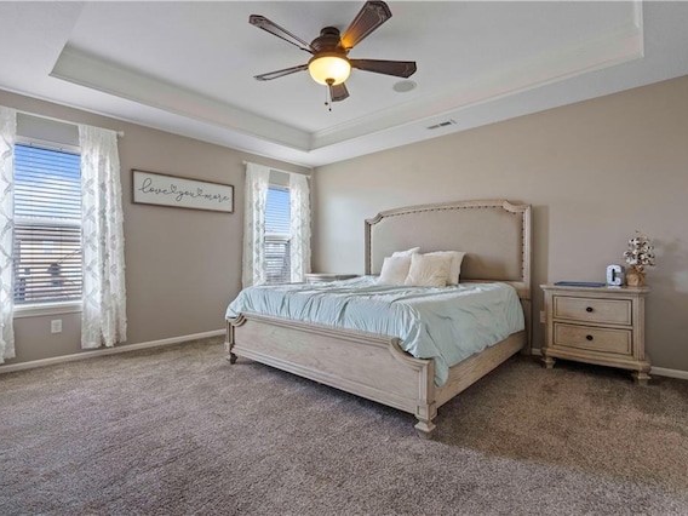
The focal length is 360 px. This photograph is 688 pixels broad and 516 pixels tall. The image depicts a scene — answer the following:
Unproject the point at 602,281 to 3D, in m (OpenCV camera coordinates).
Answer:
(2.39, 0.22, 3.37)

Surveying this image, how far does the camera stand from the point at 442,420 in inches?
87.7

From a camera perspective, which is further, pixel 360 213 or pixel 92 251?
pixel 360 213

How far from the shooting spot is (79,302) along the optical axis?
349 centimetres

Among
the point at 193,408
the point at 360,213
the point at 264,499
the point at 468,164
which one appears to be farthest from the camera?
the point at 360,213

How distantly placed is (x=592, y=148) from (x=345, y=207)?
311cm

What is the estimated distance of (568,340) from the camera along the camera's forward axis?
10.3 ft

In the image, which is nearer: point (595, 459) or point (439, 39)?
point (595, 459)

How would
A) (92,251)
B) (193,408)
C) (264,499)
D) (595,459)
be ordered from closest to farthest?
1. (264,499)
2. (595,459)
3. (193,408)
4. (92,251)

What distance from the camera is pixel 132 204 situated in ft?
12.7

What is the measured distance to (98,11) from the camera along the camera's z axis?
240 centimetres

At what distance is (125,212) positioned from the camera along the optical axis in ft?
12.5

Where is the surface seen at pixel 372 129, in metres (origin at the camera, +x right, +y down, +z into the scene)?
(0.34, -1.57, 4.34)

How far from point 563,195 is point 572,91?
94cm

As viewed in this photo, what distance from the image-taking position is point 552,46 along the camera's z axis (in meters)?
2.95

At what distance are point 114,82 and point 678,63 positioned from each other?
4.70m

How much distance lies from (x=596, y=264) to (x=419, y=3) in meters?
2.75

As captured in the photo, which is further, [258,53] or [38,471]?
[258,53]

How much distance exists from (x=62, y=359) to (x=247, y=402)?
2.24 meters

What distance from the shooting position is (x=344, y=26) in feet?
8.67

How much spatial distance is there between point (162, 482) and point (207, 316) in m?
3.10

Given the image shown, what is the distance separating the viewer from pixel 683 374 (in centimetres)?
300

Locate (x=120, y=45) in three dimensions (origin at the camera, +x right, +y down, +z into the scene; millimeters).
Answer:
(-1800, -1709, 2802)
